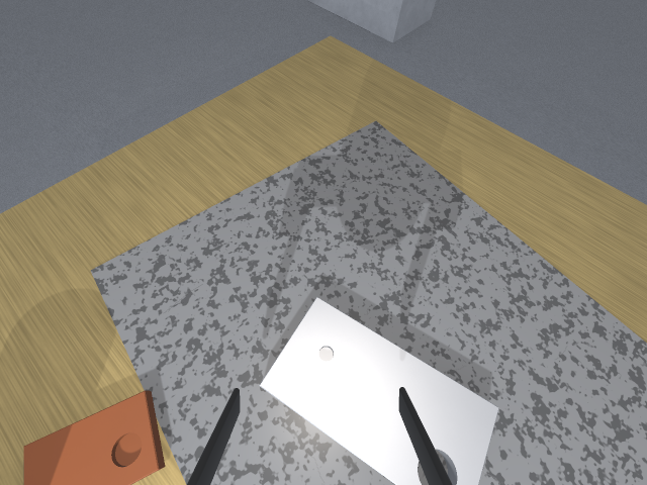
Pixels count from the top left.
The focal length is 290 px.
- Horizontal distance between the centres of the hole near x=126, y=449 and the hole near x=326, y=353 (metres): 0.122 m
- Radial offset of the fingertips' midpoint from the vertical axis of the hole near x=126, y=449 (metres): 0.109 m
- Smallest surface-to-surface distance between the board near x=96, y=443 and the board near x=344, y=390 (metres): 0.063 m
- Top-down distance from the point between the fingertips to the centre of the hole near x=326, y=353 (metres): 0.027 m
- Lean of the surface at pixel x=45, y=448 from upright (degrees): 90°
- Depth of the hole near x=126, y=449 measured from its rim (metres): 0.004 m
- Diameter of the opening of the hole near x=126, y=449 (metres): 0.016 m
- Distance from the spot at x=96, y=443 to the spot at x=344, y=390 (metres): 0.142 m
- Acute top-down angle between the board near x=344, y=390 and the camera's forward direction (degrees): 63°
